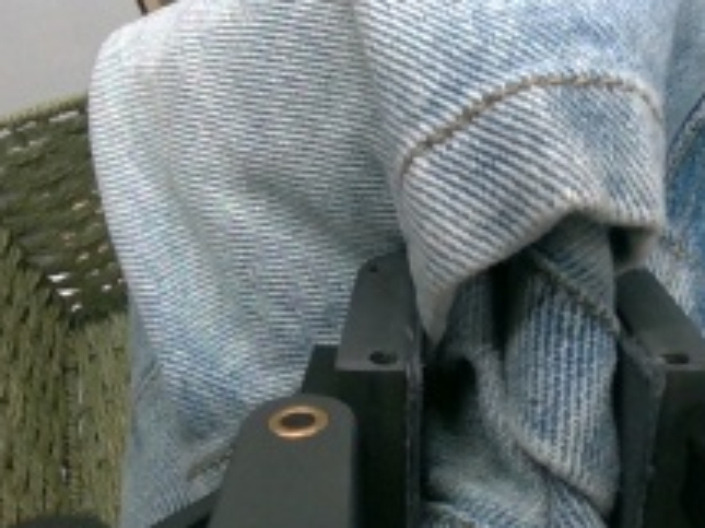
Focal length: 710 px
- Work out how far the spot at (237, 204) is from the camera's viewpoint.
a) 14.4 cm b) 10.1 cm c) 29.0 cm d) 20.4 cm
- b
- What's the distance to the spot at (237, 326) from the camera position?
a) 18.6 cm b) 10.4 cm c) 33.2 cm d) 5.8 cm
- b
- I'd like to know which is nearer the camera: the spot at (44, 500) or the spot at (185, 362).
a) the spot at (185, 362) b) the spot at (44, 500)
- a
